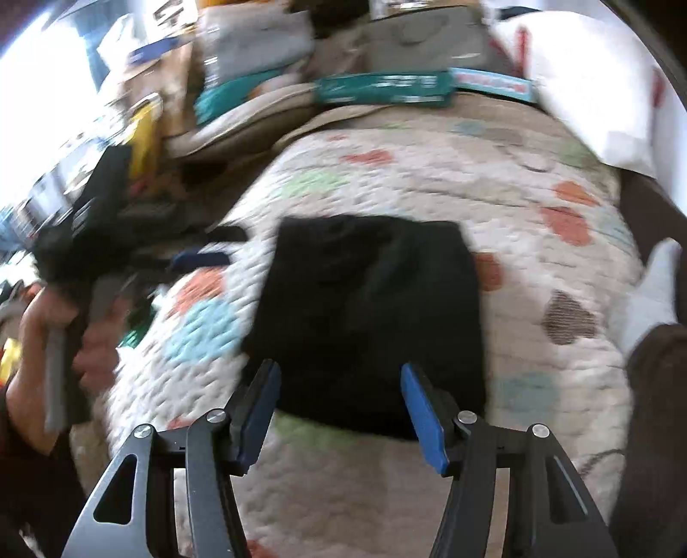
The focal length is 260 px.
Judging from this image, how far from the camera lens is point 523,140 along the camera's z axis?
1.264ft

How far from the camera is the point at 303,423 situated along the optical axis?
17.8cm

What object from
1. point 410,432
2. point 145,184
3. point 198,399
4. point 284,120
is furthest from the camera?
point 145,184

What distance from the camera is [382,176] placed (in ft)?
1.167

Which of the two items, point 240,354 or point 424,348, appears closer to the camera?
point 424,348

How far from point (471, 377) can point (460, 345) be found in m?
0.027

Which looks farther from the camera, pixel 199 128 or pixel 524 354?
pixel 199 128

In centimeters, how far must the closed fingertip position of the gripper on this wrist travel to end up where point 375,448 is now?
8.1

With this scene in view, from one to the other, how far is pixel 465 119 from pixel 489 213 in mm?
314

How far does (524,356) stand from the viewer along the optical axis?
18.5cm

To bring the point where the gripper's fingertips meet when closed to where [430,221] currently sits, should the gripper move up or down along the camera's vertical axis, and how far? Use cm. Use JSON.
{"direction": "up", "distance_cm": 11.9}

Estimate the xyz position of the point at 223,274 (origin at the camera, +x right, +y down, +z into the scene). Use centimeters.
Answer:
(-13.5, -2.5, 28.5)

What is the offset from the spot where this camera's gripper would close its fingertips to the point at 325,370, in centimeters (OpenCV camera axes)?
(-1.2, 1.9, 6.2)

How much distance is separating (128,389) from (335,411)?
24.4 centimetres

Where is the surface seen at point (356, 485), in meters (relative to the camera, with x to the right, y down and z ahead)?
(0.011, 0.129, 0.146)

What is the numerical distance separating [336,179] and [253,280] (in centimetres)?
20.2

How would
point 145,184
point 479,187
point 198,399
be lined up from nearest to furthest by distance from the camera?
point 198,399 → point 479,187 → point 145,184

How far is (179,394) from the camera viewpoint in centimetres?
20.2

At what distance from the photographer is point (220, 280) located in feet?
0.922

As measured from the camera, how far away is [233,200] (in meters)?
1.059

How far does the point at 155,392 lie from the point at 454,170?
48.4 centimetres

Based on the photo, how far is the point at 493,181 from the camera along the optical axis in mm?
313

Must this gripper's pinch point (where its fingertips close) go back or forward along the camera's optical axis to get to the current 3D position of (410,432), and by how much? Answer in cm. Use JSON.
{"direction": "forward", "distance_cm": 3.4}

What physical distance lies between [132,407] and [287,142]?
1.936 feet

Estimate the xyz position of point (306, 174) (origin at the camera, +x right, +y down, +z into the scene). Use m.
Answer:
(-0.053, -0.192, 0.387)

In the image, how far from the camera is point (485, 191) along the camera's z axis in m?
0.304

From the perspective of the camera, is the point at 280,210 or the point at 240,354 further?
the point at 280,210
